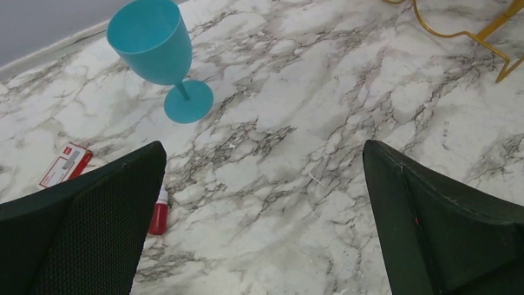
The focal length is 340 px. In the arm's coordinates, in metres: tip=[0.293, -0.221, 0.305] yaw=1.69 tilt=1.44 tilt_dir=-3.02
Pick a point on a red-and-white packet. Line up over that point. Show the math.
Red-and-white packet: pixel (65, 164)
Spot straight below the gripper: (292, 255)
Offset right in the image: about -0.300 m
Offset up in the image: about 0.116 m
Image right, in the arm's axes = (cos(yaw), sin(yaw)) = (cos(1.69), sin(1.69)) = (-0.119, 0.993)
Image up, in the arm's axes = (-sin(yaw), cos(yaw)) = (-0.993, -0.119)
Move = offset right * image right + offset up * image up = -0.300 * (-0.119, 0.993) + 0.116 * (-0.993, -0.119) = (-0.079, -0.312) m
New position = tip + move = (0.293, -0.221) + (-0.079, -0.312) = (0.214, -0.533) m
Distance to move = sqrt((-0.079)^2 + (-0.312)^2) = 0.322 m
Lined up already (within 0.02 m)? 0.322 >= 0.02, so no
